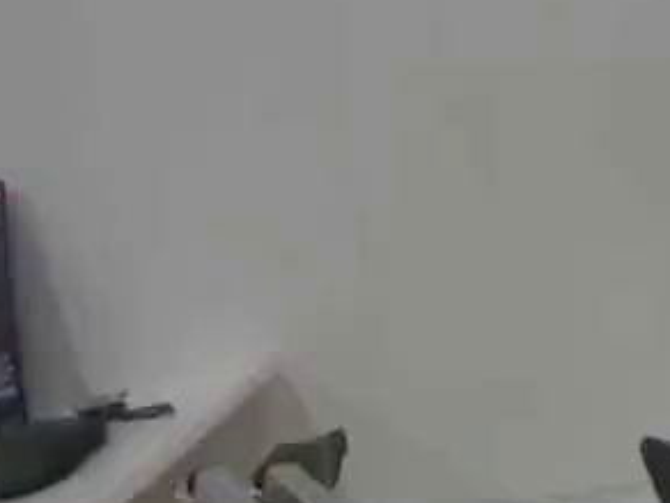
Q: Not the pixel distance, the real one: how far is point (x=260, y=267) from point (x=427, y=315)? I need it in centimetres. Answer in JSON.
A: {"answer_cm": 18.1}
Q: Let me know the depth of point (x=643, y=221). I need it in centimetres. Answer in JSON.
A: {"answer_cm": 66.3}
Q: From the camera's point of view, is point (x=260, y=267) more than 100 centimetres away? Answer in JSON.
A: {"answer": false}
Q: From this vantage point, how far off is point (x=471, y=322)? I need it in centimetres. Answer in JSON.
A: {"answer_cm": 73.4}
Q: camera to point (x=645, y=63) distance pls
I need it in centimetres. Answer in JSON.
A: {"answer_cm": 64.2}
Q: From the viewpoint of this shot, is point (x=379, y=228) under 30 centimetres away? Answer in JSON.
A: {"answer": false}
